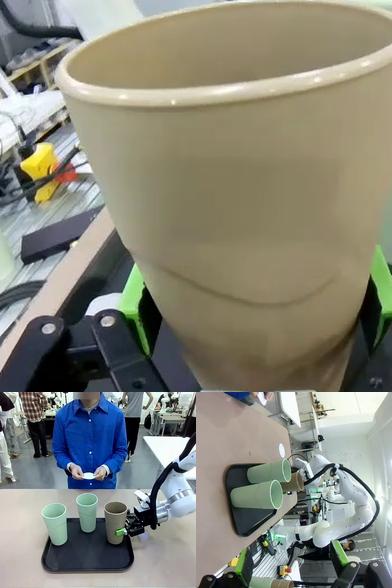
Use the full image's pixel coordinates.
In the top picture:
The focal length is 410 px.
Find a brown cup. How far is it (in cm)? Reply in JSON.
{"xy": [240, 192], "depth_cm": 6.8}
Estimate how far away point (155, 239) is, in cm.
8.0
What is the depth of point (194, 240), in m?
0.076
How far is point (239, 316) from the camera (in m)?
0.089
